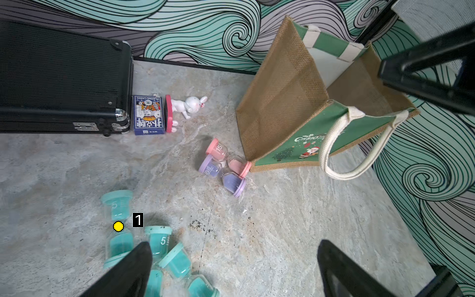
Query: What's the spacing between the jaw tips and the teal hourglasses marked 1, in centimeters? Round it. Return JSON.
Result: {"answer_cm": 27}
